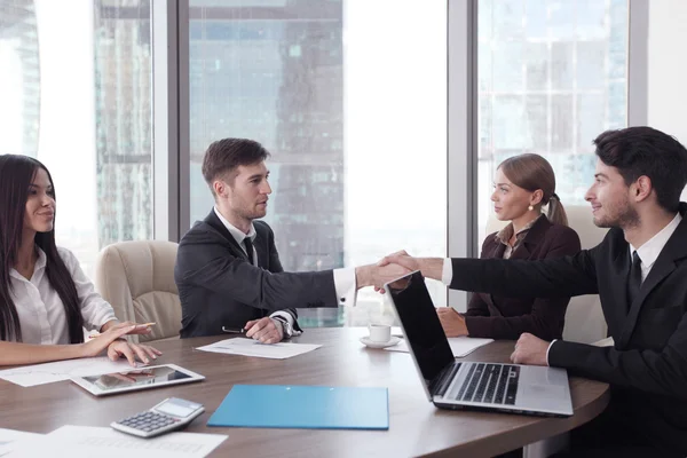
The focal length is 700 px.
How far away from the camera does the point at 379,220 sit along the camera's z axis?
13.0ft

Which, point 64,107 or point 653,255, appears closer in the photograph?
point 653,255

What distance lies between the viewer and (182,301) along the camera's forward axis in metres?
2.58

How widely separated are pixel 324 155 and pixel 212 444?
2815 millimetres

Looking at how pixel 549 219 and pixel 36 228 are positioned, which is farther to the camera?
pixel 549 219

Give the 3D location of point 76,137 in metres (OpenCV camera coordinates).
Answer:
(-1.40, -0.48, 3.66)

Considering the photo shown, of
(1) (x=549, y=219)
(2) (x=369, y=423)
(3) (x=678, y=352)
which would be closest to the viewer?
(2) (x=369, y=423)

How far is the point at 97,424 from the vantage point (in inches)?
53.2

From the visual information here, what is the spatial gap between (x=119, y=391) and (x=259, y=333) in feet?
2.31

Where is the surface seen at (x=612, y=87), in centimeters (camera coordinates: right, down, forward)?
(142, -75, 371)

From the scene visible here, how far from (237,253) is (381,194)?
4.87 feet

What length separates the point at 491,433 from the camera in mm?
1320

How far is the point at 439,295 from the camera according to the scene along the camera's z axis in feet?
13.0

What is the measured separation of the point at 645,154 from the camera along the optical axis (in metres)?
2.01

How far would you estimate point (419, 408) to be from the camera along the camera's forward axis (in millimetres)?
1486

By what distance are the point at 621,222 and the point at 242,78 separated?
2.47 metres

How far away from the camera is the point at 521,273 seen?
2402mm

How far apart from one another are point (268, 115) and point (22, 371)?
2.36 metres

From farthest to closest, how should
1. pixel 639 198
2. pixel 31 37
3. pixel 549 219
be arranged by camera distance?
pixel 31 37 → pixel 549 219 → pixel 639 198

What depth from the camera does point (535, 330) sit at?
8.07 ft

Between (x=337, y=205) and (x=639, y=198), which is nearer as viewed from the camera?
(x=639, y=198)

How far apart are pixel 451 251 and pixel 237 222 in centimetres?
148

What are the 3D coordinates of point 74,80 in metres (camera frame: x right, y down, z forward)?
(-1.40, -0.77, 3.65)
